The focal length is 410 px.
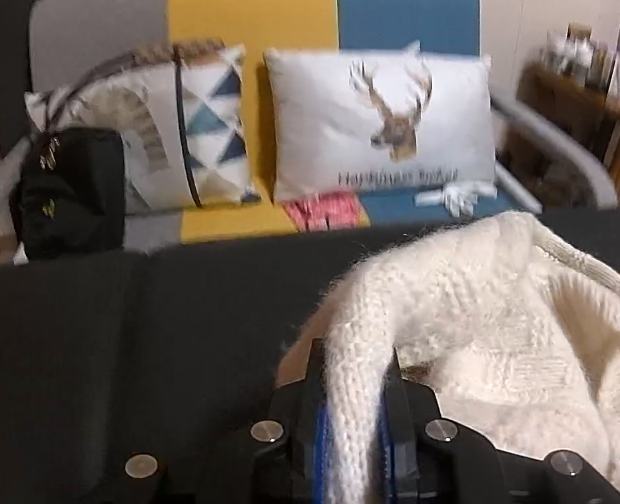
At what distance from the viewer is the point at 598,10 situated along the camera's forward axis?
3.483 ft

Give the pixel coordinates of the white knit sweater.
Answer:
[522,335]

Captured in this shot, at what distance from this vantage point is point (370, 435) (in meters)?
0.087

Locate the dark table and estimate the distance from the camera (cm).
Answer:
(22, 349), 34.6 cm

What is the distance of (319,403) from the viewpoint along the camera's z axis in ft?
0.298

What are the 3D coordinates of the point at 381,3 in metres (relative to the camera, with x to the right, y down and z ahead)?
(0.153, -0.571, 0.806)

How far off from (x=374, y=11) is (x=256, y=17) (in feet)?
0.882

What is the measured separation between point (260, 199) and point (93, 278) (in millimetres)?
496

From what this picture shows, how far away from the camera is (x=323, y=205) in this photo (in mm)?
841

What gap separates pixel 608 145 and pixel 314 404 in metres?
1.481

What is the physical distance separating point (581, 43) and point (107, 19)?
1402 millimetres

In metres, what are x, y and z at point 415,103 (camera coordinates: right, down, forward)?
(0.215, -0.311, 0.792)

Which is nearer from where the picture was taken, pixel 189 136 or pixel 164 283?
pixel 164 283

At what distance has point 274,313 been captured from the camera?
38.9cm

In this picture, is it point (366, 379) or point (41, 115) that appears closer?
point (366, 379)

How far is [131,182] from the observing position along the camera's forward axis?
78.1 cm

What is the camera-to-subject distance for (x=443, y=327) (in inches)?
5.39

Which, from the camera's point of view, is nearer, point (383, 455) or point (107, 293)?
point (383, 455)

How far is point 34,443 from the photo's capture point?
0.885 ft
